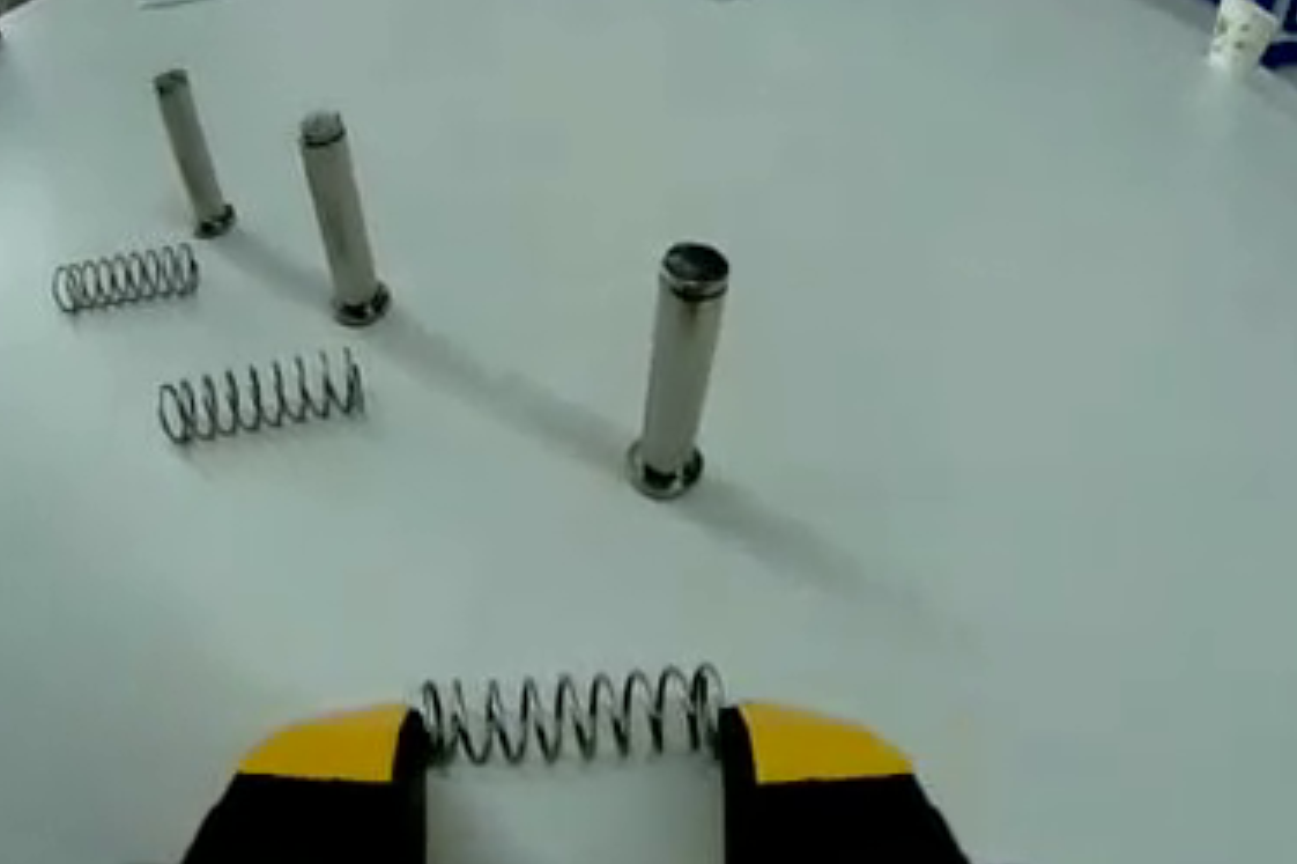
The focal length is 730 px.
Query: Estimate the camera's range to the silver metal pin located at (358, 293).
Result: around 18.8 centimetres
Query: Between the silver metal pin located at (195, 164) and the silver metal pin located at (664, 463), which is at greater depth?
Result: the silver metal pin located at (195, 164)
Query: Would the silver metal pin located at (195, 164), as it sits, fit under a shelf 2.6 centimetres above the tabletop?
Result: no
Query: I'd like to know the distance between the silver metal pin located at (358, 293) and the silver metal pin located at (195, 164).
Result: around 8.3 centimetres
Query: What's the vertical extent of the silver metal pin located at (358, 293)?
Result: around 5.7 centimetres
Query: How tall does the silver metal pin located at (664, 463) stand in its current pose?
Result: around 5.8 centimetres
